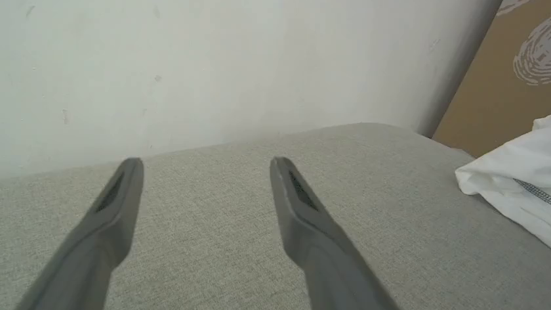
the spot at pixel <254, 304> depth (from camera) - 211mm.
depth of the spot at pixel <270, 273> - 234mm.
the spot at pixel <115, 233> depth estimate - 74mm.
